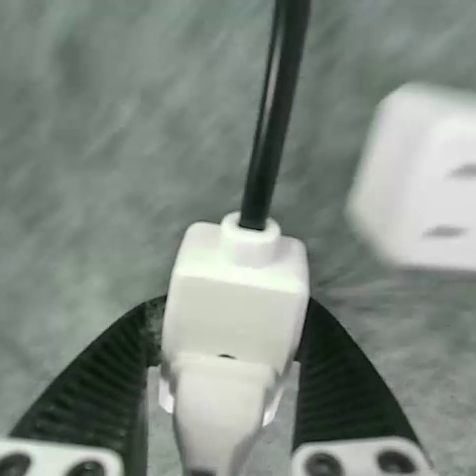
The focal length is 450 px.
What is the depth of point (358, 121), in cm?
9.2
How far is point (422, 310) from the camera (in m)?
0.119
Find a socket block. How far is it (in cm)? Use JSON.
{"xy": [459, 179], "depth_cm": 7.4}
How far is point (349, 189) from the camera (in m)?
0.101
